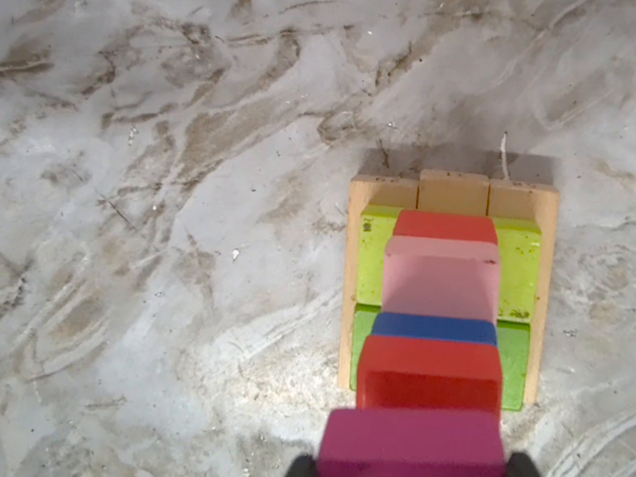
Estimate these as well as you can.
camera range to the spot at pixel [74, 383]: 26.6 centimetres
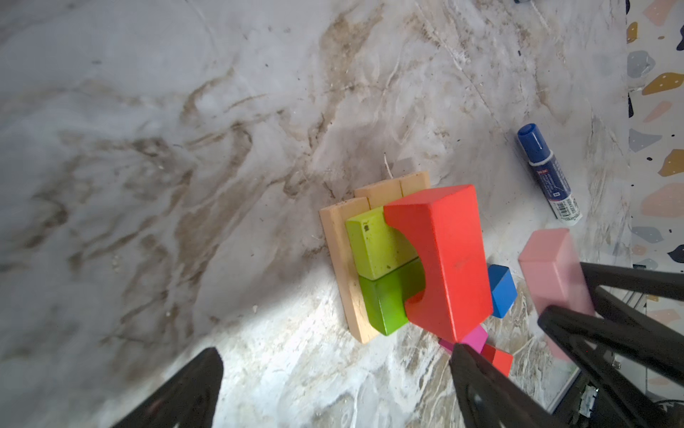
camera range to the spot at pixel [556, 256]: 11.2 centimetres
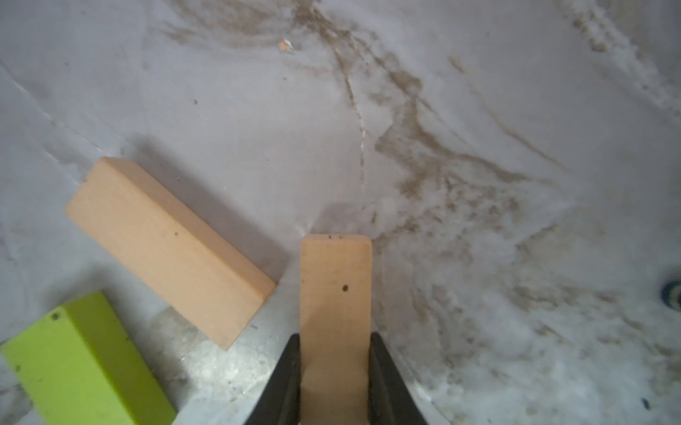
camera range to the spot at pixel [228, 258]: 8.8 centimetres
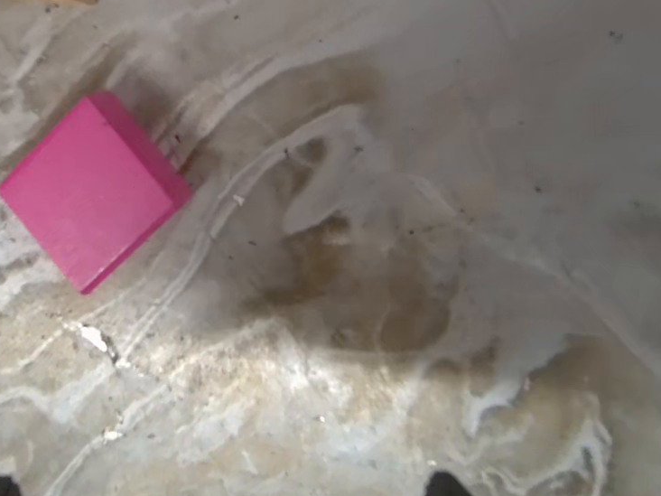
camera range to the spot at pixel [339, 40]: 13.0 centimetres
